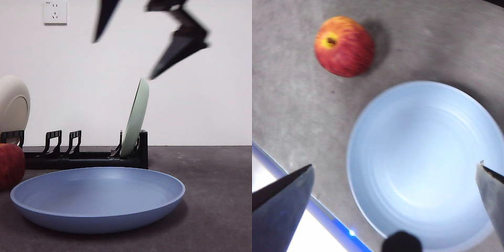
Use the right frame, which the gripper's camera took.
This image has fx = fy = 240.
measured depth of the plate at column 430, row 164	30.5 centimetres
L/R of the plate at column 430, row 164 w.r.t. gripper	Right
